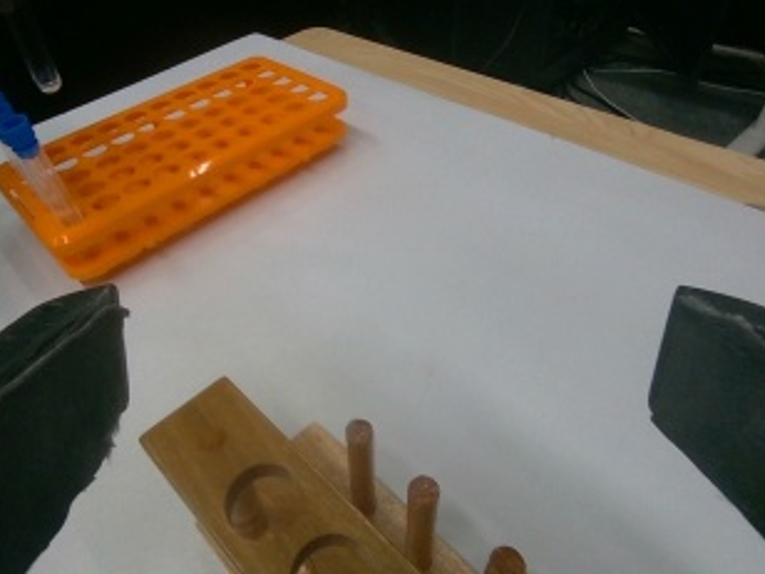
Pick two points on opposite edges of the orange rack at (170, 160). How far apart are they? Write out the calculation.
Real size ~ 23.9 cm
Edges: (32, 229), (340, 91)
Size in the image = sqrt((340 - 32)**2 + (229 - 91)**2) = 338 px
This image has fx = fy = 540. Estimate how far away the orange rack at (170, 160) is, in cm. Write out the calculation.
Depth = focal length * real size / size in the image = 540 * 23.9 / 338 = 38.2 cm
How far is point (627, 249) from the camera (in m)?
0.335
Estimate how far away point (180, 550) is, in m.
0.230
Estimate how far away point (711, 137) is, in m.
1.507
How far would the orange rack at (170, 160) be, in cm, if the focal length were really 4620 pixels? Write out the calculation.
Depth = focal length * real size / size in the image = 4620 * 23.9 / 338 = 326.7 cm
